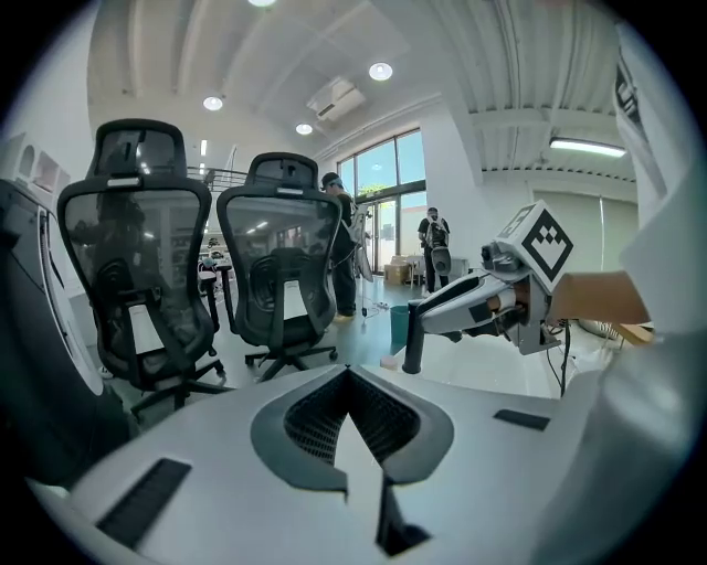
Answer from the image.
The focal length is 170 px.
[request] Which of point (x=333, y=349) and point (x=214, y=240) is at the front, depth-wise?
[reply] point (x=333, y=349)
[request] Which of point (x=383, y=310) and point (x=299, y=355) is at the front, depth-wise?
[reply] point (x=299, y=355)
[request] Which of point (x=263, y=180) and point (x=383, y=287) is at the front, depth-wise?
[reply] point (x=263, y=180)
